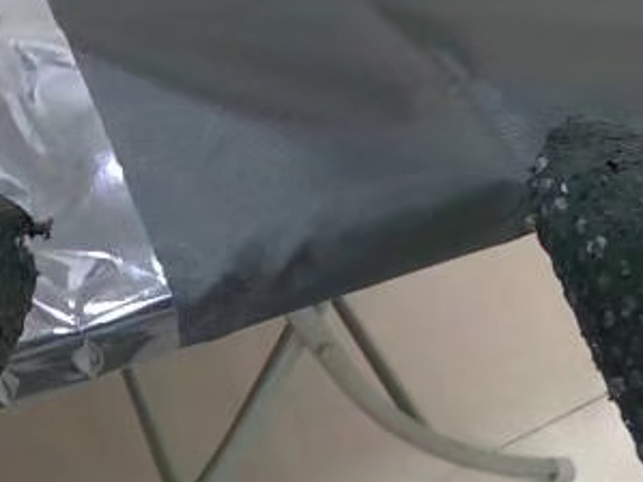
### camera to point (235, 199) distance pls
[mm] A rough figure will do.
192 millimeters

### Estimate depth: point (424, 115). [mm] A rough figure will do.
213 millimeters

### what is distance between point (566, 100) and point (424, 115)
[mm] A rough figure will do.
35 millimeters

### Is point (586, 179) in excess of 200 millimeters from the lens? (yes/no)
no

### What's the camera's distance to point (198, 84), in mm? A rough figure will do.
213 millimeters

